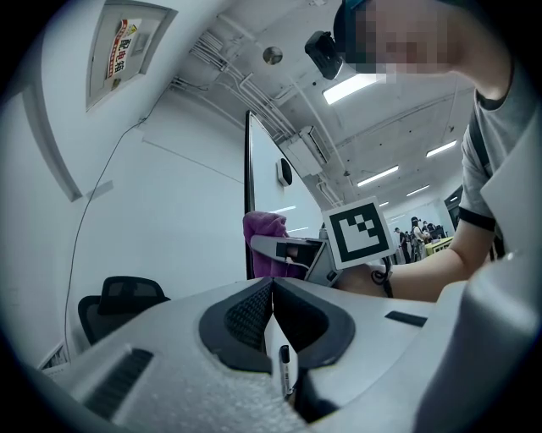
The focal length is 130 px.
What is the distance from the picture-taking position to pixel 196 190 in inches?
40.65

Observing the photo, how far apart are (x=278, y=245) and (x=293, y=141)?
212.1 centimetres

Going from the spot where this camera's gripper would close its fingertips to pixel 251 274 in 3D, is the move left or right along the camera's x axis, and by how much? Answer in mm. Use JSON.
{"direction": "left", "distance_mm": 38}

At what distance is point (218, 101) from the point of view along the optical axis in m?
1.330

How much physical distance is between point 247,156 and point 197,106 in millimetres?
1740

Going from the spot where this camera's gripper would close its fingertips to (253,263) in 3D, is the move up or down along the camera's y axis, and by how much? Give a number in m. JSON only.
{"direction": "down", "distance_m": 0.030}

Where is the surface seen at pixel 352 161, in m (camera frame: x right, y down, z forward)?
(2.397, -1.480, 3.191)

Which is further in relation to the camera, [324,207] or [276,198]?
[324,207]

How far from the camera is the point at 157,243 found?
27.12 inches

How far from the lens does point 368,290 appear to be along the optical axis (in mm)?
126

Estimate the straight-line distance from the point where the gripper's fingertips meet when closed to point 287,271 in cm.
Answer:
7.6

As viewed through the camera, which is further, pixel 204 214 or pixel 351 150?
pixel 351 150

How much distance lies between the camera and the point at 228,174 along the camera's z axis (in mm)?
1373

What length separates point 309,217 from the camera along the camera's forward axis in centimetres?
73.2

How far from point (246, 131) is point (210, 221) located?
894 millimetres

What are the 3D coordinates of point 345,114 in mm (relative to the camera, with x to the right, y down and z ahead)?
(1380, -1807, 1805)

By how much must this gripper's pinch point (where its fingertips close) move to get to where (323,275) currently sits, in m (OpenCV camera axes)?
(0.049, 0.013, 0.012)

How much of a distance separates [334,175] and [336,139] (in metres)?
1.585

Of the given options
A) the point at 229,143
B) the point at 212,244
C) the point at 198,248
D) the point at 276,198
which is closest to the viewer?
the point at 276,198

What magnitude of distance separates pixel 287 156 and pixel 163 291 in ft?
7.591

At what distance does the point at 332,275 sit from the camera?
117mm

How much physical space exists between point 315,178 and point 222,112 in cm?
264.1

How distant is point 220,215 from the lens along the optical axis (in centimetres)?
115.9

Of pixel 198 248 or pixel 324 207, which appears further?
pixel 324 207

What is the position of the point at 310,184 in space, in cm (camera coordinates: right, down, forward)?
(112.1, -78.2, 340.4)

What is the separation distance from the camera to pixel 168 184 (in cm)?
84.8

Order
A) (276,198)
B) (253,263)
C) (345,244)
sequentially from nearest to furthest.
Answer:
1. (345,244)
2. (253,263)
3. (276,198)
